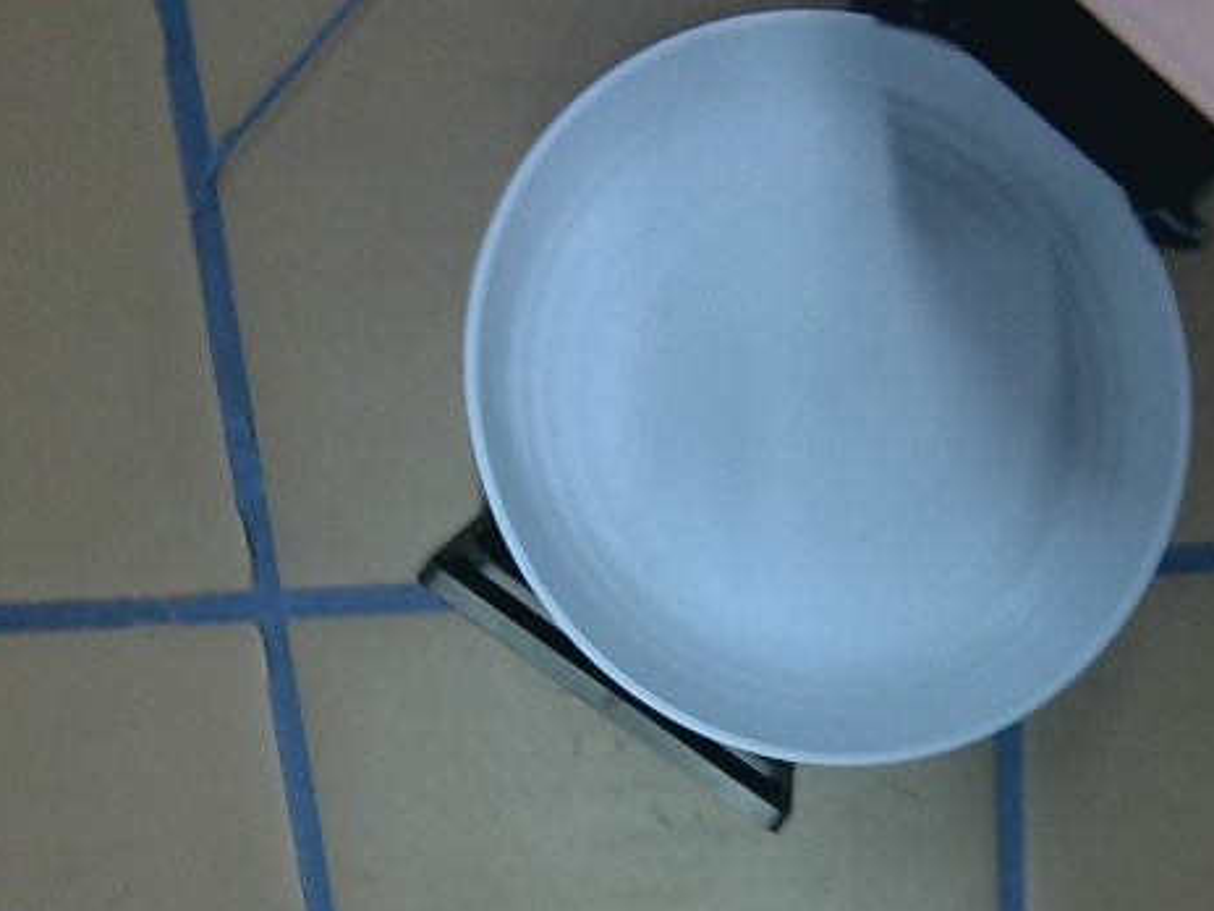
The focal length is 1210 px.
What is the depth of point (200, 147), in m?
0.36
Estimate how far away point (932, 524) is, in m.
0.37
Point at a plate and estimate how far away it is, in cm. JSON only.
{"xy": [825, 344], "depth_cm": 36.7}
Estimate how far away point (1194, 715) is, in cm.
41.8
